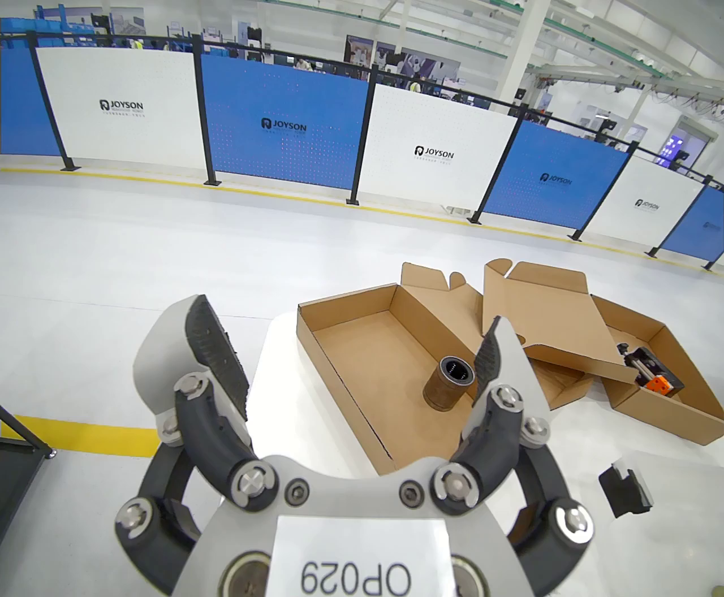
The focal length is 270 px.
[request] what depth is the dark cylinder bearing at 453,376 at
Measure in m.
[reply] 0.392 m
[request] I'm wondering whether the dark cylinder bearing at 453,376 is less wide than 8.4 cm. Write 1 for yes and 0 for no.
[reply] 1
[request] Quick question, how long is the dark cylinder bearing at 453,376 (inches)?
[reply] 3.3 in
